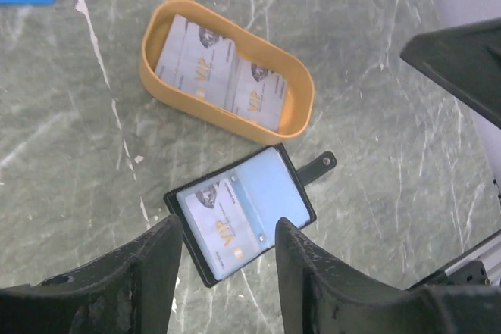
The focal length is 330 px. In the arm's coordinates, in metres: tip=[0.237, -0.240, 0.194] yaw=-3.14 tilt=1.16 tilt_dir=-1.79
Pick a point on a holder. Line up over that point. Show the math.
Holder: pixel (244, 212)
Where the gripper would land: (148, 240)
Offset right in the image ≈ 0.096 m
Offset up in the image ≈ 0.032 m
Image right, in the arm's axes = (cos(yaw), sin(yaw)) = (cos(-3.14), sin(-3.14)) = (-1.000, -0.002)
Image up, in the arm's axes = (-sin(yaw), cos(yaw)) = (0.002, -1.000)
Move = offset right * image right + offset up * image up = 0.096 * (-1.000, -0.002) + 0.032 * (0.002, -1.000) = (-0.096, -0.032) m
Target = tip + move = (0.237, -0.240) + (-0.096, -0.032) = (0.141, -0.272) m
Distance to move = sqrt((-0.096)^2 + (-0.032)^2) = 0.101 m
Lined up already (within 0.02 m)? 0.101 >= 0.02, so no
